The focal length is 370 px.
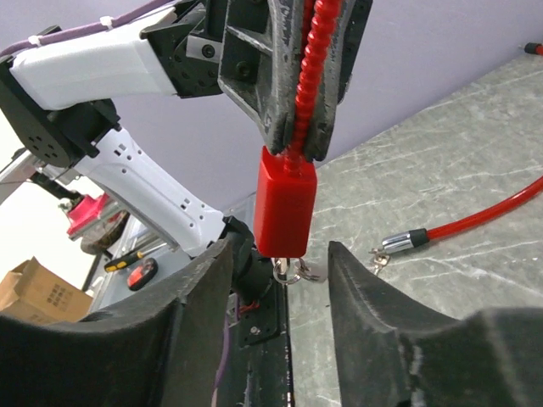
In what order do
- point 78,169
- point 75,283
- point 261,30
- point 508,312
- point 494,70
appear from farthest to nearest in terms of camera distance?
point 75,283 → point 494,70 → point 78,169 → point 261,30 → point 508,312

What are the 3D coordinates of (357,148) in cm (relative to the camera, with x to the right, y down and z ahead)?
(17.9, -11.3, 75.3)

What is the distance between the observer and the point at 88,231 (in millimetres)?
1487

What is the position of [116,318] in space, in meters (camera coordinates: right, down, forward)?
(-0.030, 0.022, 0.073)

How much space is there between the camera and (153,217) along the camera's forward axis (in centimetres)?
49.8

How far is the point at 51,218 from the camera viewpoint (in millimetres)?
3240

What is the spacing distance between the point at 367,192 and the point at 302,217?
1.733 ft

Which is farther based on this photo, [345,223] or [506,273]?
[345,223]

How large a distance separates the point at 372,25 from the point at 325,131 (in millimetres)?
635

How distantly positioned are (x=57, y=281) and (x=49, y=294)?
12.7cm

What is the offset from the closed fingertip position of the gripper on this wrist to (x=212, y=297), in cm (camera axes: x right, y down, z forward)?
(-2.1, 1.0, -4.0)

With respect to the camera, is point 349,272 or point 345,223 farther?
point 345,223

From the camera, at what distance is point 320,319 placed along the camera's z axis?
51.5cm

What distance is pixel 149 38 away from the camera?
0.280 m

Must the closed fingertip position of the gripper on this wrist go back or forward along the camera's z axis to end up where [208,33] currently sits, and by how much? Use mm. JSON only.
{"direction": "forward", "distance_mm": 26}

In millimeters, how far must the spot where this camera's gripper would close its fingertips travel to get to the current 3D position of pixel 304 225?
19

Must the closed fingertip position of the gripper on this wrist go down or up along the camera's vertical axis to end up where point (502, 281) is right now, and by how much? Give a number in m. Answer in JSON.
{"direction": "down", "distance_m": 0.070}

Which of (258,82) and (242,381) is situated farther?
(242,381)

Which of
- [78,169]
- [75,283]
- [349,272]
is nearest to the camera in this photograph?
[349,272]

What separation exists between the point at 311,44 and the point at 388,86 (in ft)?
2.215

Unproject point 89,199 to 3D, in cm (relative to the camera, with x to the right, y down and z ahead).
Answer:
(-68.8, -1.5, 143.5)

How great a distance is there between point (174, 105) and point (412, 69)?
0.470 metres

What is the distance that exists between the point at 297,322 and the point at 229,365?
0.397ft

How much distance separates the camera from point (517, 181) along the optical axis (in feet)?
1.552

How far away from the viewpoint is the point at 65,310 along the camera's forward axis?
266.6 cm

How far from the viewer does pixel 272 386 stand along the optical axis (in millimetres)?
484

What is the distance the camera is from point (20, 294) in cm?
244.1
